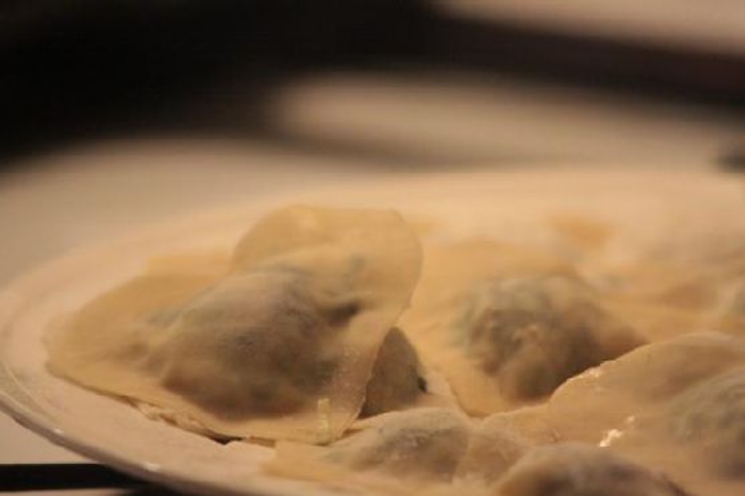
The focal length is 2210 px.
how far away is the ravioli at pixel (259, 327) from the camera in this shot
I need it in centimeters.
44.2
